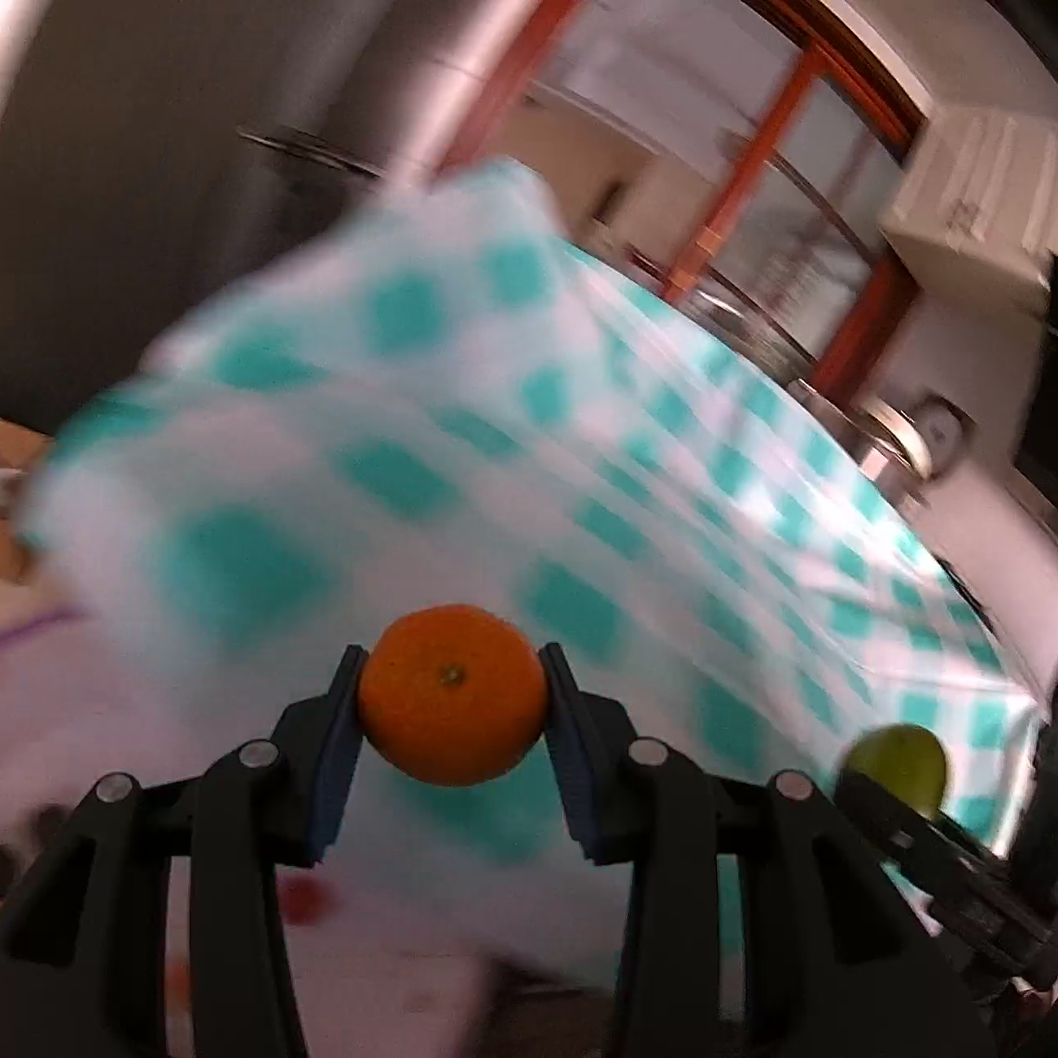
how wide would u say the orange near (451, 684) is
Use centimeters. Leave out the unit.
3.9
